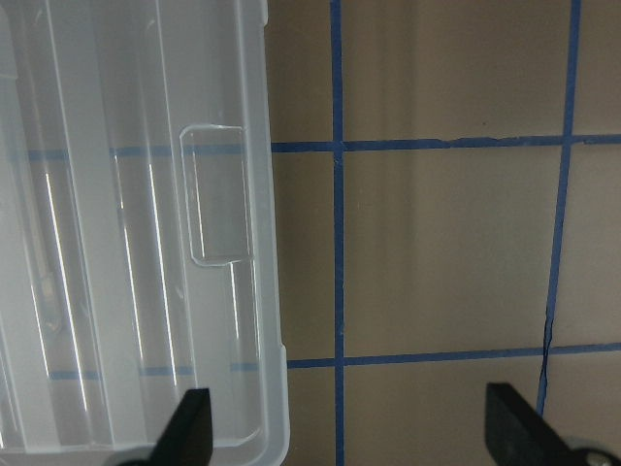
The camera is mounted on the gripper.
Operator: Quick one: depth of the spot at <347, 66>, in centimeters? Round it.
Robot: 44 centimeters
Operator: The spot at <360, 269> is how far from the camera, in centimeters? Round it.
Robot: 48 centimeters
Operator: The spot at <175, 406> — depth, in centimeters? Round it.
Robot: 49 centimeters
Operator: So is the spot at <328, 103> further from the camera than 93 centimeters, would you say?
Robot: no
